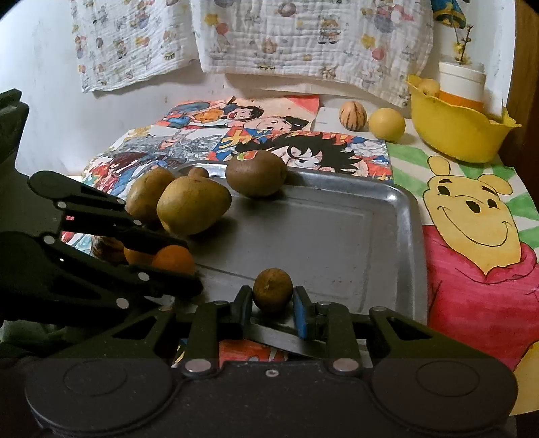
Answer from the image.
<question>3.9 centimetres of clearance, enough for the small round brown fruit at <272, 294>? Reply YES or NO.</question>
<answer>YES</answer>
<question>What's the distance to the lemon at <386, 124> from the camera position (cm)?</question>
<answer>33.8 centimetres</answer>
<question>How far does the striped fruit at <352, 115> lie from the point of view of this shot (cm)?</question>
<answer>37.3 centimetres</answer>
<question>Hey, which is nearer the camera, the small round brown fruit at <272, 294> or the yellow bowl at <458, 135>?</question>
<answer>The small round brown fruit</answer>
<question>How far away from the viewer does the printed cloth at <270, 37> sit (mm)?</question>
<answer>384 millimetres</answer>
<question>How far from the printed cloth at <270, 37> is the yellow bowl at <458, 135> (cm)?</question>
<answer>38.2 centimetres</answer>
